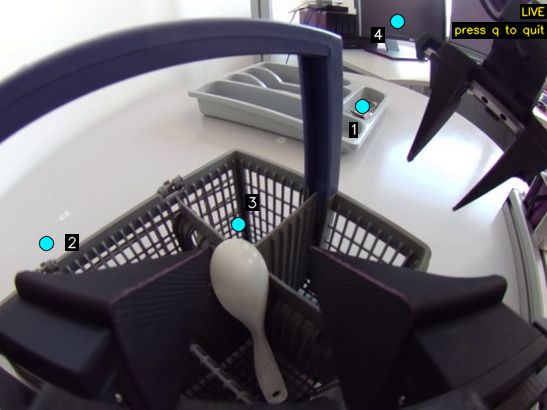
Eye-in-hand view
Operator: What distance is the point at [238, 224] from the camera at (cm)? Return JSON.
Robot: {"answer_cm": 23.9}
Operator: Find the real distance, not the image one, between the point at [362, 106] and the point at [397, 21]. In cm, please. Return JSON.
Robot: {"answer_cm": 82.8}
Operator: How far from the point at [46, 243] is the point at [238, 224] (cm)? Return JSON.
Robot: {"answer_cm": 29.4}
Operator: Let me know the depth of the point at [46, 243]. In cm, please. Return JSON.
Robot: {"answer_cm": 26.0}
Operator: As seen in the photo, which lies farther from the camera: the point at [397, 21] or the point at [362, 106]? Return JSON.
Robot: {"answer": "point at [397, 21]"}
